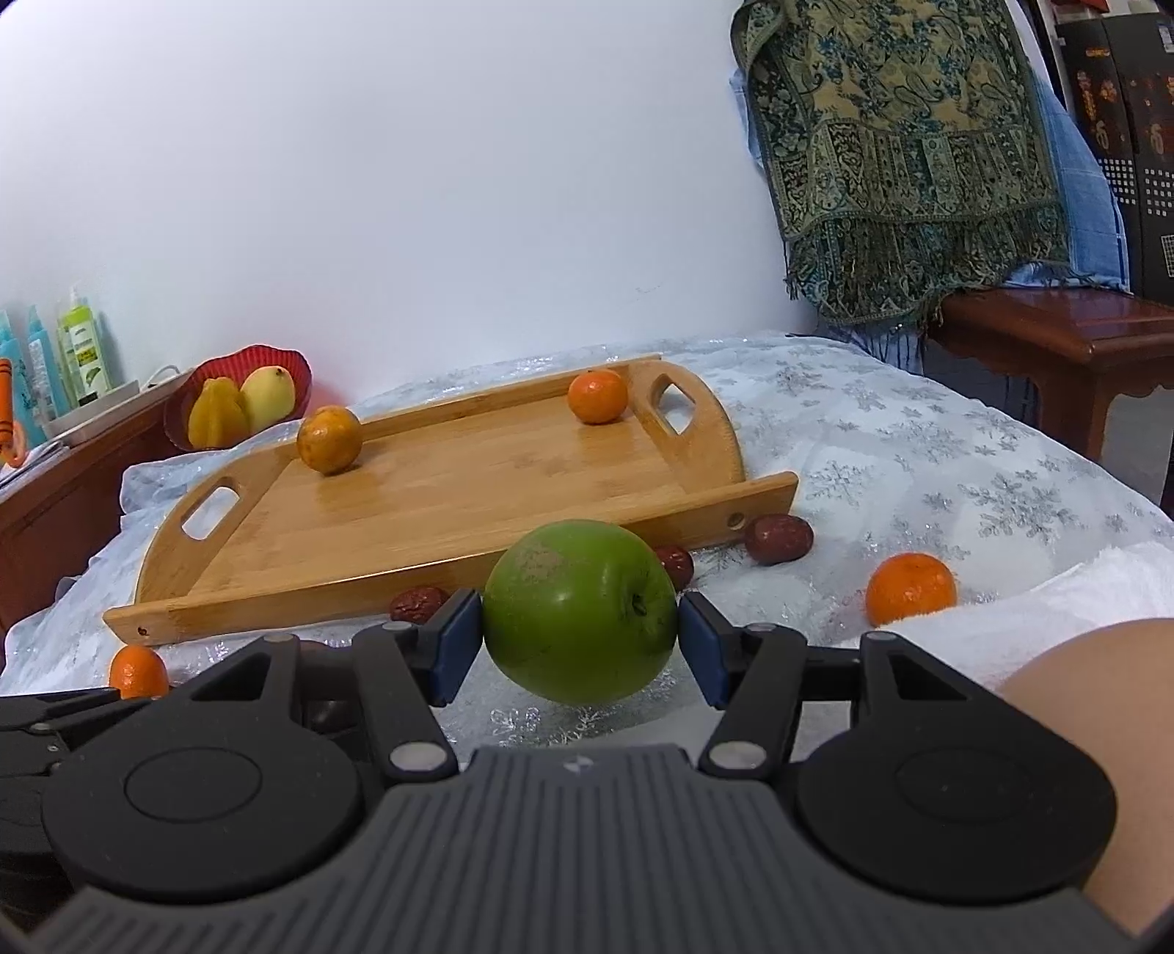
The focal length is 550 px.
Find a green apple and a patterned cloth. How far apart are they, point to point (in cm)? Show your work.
Green apple: pixel (580, 601), depth: about 12.0 cm
Patterned cloth: pixel (910, 180), depth: about 61.1 cm
Gap across the image: about 65.8 cm
Depth gap = 61.1 - 12.0 = 49.1 cm
Total distance = sqrt(gap across the image^2 + depth gap^2) = sqrt(65.8^2 + 49.1^2) = 82.1 cm
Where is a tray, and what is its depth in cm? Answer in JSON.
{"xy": [446, 481], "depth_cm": 34.7}
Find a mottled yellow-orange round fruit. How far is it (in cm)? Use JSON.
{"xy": [332, 432], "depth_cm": 38.0}
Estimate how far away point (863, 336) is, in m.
0.651
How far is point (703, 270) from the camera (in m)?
0.766
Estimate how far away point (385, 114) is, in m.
0.633
